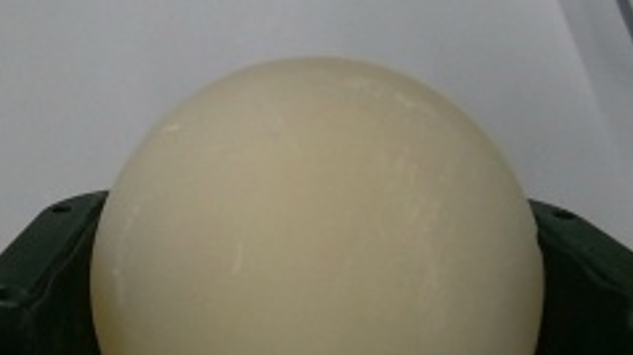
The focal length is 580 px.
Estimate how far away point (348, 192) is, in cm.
6.5
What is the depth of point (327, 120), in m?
0.068
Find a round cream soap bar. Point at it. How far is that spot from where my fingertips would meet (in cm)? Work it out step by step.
Where the fingertips would meet: pixel (290, 218), depth ≈ 11.2 cm
Round cream soap bar: pixel (319, 271), depth ≈ 6.4 cm
Ahead = object depth − fingertip depth = 6.4 − 11.2 = -4.8 cm
Right of the fingertips ≈ -0.1 cm
Down from the fingertips ≈ 0.3 cm
Straight-line distance = √(ahead² + right² + down²) = √((-4.8)² + (-0.1)² + 0.3²) = 4.8 cm
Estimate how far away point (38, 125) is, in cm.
16.1
